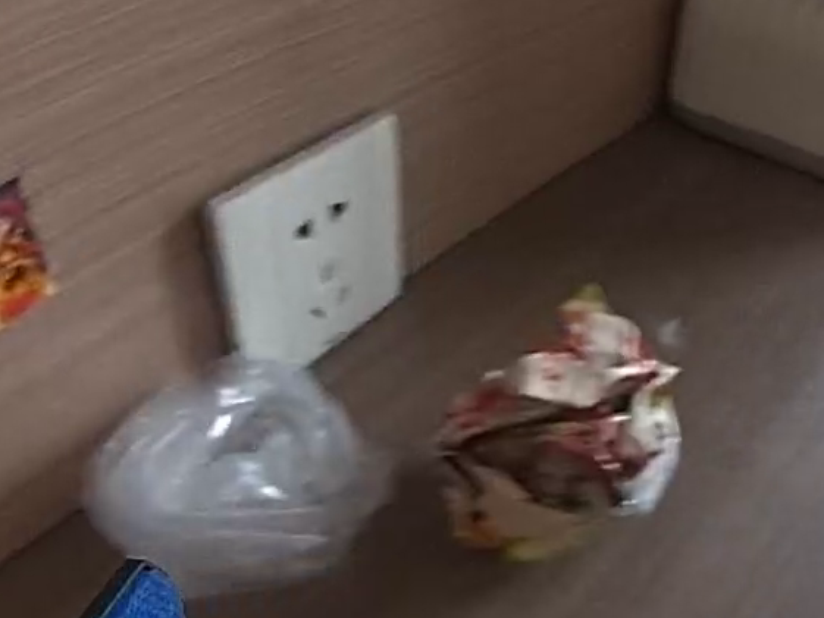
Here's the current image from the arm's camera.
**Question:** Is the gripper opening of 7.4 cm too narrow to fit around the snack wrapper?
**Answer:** no

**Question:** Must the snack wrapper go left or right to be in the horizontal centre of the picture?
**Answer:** left

